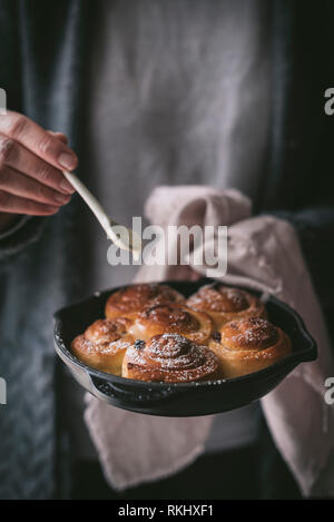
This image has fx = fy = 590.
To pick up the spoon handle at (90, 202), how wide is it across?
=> 10 mm
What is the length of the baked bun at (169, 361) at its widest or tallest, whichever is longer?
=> 77 mm
